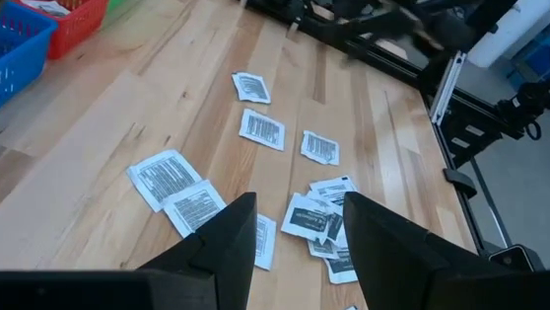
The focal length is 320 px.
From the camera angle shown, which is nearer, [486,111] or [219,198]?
[219,198]

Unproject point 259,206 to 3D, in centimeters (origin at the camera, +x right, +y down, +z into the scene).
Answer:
(-1.5, 5.2, 32.0)

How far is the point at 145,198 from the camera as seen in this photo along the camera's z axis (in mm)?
274

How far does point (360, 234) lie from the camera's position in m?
0.090

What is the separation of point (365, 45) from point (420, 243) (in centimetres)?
66.2

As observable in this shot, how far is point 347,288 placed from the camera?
301 millimetres

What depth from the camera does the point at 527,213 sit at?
7.159ft

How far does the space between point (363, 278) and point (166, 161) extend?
0.829 ft

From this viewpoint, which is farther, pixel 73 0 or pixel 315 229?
pixel 73 0

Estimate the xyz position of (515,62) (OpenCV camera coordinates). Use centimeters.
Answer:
(286.8, -109.7, 376.6)

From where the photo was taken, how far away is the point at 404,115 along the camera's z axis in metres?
0.585

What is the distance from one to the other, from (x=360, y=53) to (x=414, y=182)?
31.4 cm

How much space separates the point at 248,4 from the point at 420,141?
40.1cm

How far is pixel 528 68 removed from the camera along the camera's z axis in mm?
3633

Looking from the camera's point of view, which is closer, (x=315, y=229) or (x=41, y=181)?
(x=41, y=181)

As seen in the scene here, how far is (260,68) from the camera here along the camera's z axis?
0.484 m

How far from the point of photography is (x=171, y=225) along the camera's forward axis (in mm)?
270

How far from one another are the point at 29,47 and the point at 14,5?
0.055 m

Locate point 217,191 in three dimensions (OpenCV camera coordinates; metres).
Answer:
(-0.056, 0.035, 0.311)

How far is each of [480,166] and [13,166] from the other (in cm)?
272.4

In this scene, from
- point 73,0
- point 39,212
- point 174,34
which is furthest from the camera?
point 174,34

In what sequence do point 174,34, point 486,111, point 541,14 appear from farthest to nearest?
point 541,14
point 486,111
point 174,34

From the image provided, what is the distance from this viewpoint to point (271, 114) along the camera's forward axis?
1.387ft
